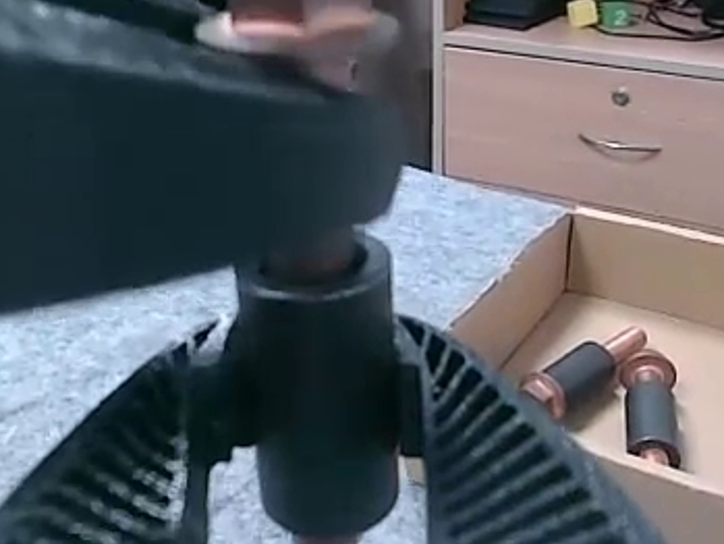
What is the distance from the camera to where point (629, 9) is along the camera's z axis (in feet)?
3.331

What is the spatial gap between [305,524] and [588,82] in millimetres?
906

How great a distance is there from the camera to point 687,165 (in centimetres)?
95.9

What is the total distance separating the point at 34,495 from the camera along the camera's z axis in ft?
0.313

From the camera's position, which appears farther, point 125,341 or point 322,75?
point 125,341

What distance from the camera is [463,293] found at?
0.425 meters

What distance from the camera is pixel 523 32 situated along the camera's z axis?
1014 millimetres

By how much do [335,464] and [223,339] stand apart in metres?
0.022

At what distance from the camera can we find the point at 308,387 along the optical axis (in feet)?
0.379

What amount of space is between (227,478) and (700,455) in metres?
0.160

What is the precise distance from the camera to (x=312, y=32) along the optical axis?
0.302 feet

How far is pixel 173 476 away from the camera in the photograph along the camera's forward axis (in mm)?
100

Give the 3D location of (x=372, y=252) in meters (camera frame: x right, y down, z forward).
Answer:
(0.001, -0.003, 0.120)

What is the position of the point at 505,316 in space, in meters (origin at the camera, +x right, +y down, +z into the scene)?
(0.056, 0.017, 0.370)

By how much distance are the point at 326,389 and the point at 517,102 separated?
94.2 centimetres

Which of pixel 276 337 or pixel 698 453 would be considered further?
pixel 698 453

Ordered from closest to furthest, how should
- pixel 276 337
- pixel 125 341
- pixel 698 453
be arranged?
1. pixel 276 337
2. pixel 698 453
3. pixel 125 341

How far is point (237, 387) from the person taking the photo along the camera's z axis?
0.121 metres

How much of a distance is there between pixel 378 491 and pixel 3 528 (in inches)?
2.03

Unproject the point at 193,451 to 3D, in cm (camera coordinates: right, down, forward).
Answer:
(-1.9, 2.0, 10.7)

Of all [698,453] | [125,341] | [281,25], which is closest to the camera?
[281,25]

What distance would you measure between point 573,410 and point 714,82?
26.32 inches

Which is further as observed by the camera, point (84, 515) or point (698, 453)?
point (698, 453)
